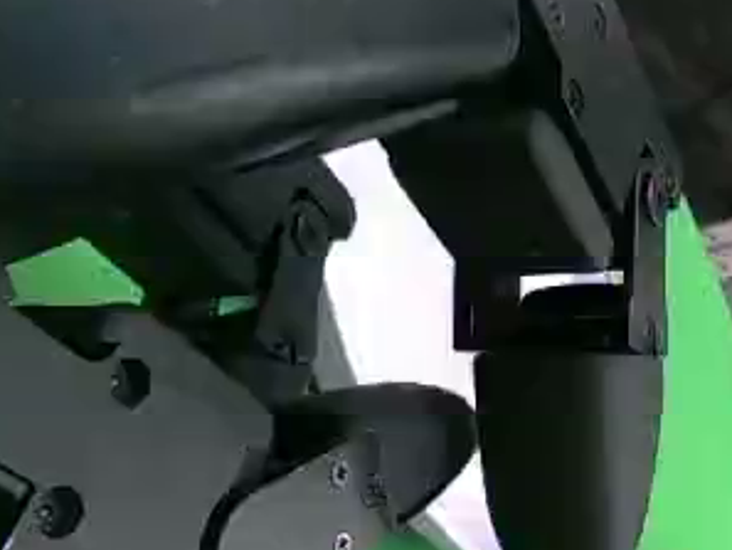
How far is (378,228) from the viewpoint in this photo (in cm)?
28.9

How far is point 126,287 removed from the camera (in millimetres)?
212

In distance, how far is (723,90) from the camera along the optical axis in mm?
1014

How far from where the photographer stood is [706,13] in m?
0.973

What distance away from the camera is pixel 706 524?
0.500 metres

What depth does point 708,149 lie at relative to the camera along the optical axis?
106.0 cm

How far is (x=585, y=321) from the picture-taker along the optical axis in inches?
5.61
